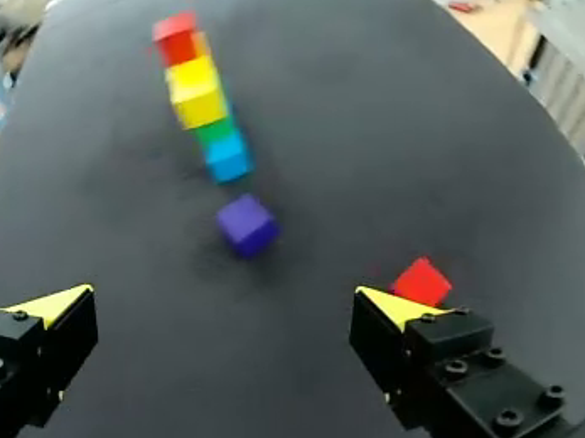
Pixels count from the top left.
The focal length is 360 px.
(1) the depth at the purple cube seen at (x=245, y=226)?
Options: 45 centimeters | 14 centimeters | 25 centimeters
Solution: 25 centimeters
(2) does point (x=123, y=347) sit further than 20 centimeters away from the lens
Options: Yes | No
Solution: Yes
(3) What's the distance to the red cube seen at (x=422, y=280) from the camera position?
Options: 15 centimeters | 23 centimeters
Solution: 23 centimeters
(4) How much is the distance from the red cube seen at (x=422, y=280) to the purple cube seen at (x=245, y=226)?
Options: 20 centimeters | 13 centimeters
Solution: 13 centimeters
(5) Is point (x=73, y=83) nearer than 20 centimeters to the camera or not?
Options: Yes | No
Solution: No
